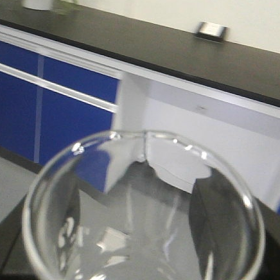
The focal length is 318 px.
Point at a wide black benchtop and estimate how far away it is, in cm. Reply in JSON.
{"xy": [142, 43], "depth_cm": 137.5}
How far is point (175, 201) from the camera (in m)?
0.114
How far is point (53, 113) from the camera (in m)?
1.452
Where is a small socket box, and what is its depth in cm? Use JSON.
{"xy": [212, 31], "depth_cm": 165.4}
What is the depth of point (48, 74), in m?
1.395
